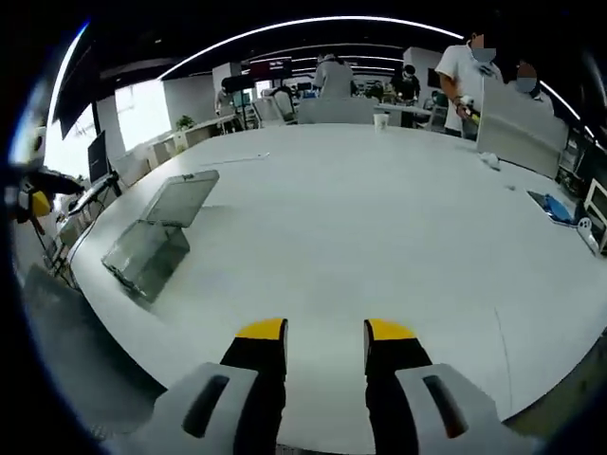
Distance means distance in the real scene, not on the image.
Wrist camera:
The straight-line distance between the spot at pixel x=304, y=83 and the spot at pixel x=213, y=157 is five hundred eighty-two centimetres.
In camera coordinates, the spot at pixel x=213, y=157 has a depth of sixty-seven centimetres.
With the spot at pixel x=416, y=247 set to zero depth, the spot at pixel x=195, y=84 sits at three hundred fifty-seven centimetres.
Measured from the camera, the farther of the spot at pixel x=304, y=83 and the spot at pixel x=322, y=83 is the spot at pixel x=304, y=83.
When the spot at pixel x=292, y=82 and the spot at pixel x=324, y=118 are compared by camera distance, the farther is the spot at pixel x=292, y=82.
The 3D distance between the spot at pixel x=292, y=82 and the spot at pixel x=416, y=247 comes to six hundred thirty-three centimetres.
